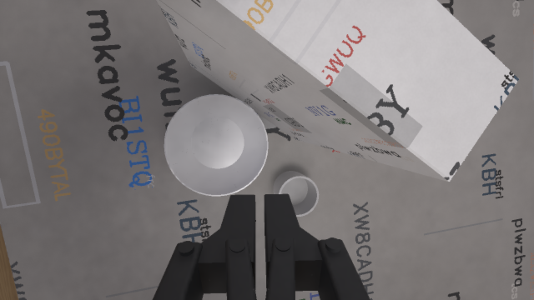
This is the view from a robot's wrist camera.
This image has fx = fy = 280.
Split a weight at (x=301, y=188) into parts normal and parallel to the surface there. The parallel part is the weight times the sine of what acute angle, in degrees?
0
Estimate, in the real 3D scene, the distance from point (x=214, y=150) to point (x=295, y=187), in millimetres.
102
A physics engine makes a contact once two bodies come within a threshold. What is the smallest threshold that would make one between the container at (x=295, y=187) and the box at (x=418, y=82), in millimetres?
36
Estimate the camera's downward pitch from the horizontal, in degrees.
78
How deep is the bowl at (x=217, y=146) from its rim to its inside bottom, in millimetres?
38
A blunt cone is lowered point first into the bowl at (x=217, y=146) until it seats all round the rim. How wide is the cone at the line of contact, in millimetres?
96
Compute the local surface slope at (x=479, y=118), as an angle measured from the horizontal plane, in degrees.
0
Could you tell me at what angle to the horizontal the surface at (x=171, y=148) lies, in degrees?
70
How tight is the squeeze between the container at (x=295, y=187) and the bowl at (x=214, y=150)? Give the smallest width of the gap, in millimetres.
29
